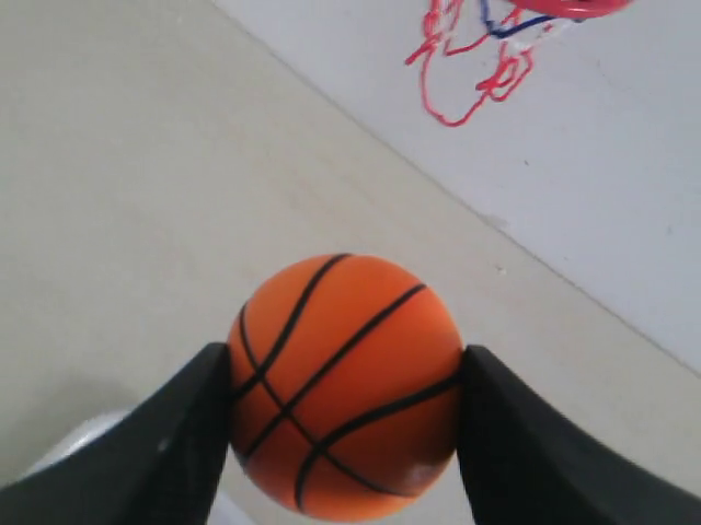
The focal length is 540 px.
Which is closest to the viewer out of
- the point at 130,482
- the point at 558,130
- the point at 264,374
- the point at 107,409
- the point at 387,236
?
the point at 130,482

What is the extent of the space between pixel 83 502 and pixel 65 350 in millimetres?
270

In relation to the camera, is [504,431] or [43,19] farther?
[43,19]

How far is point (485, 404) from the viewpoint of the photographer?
3.67 inches

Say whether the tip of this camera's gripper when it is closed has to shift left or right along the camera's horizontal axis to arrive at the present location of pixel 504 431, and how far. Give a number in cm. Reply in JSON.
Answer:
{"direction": "right", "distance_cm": 2.5}

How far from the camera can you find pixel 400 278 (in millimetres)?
119

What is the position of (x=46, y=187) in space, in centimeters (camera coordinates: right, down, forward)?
(-19.1, -3.3, 34.5)

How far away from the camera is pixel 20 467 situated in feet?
0.867

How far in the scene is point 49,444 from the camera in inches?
10.69

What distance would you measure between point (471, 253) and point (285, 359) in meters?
0.322

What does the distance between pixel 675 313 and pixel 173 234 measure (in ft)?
1.150

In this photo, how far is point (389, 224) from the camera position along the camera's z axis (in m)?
0.404

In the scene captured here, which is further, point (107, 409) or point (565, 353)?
point (565, 353)

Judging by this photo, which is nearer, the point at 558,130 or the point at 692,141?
the point at 692,141

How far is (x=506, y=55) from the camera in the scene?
34.1 cm

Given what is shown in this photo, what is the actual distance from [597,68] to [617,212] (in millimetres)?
100

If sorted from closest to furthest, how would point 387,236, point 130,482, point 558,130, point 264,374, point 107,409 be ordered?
point 130,482 → point 264,374 → point 107,409 → point 558,130 → point 387,236

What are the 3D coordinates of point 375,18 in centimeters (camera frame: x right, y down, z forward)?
(1.8, -15.7, 38.2)

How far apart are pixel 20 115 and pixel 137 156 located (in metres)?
0.079

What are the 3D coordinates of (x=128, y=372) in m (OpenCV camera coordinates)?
(-0.122, 0.073, 0.301)

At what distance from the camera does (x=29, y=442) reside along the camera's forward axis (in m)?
0.271

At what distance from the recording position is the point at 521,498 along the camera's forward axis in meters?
0.075

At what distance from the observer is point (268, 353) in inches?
4.23

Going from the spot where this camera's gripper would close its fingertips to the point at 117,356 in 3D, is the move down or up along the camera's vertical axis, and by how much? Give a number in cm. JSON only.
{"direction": "down", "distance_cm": 3.3}

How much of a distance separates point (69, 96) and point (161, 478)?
1.251ft

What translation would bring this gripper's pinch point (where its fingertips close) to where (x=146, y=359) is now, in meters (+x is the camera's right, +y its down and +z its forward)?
(-0.114, 0.036, 0.187)

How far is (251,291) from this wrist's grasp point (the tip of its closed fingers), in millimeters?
235
